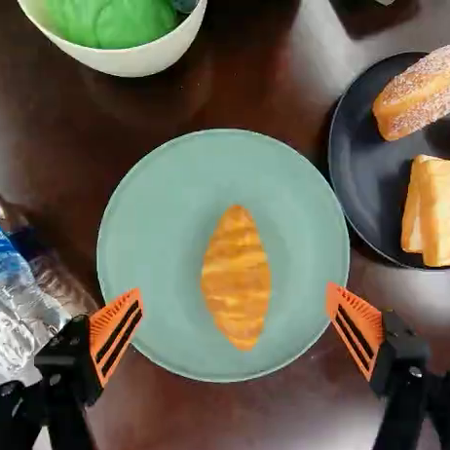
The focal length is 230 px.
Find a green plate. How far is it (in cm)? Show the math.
Location: (165, 209)
Edges: (157, 148), (292, 360)
Size in the image = √((292 - 157)² + (360 - 148)²) = 251 px
Actual size ≈ 25.6 cm
Depth = focal length · actual size / size in the image = 230 · 25.6 / 251 = 23.5 cm
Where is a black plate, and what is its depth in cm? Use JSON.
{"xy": [368, 166], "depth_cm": 26.9}
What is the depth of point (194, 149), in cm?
23.9
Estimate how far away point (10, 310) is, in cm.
18.6
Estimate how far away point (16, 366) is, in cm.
18.7
